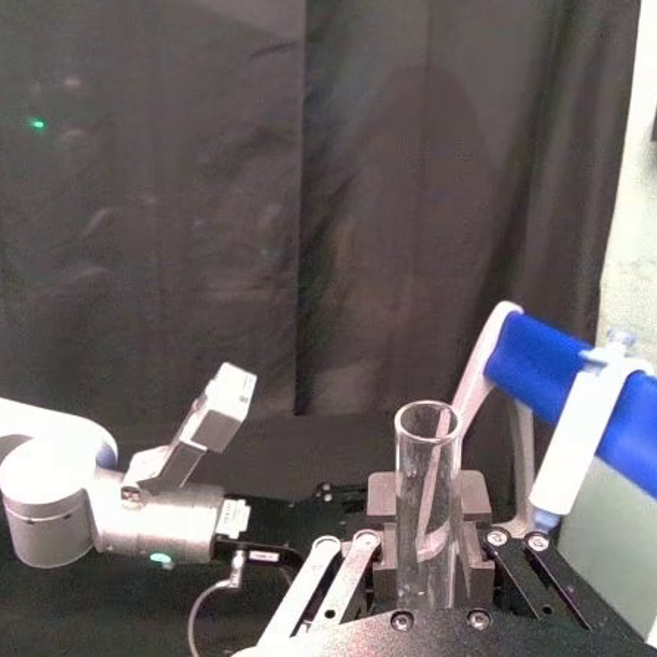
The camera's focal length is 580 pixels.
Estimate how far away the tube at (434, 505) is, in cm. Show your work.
Actual size: about 1.5 cm
Endpoints: (396, 505), (460, 505)
Size in pixels = 460 - 396 = 64 px
Depth = focal length * actual size / size in pixels = 580 * 1.5 / 64 = 13.6 cm
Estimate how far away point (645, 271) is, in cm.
88.2
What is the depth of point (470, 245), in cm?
90.9
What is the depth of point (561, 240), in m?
0.907
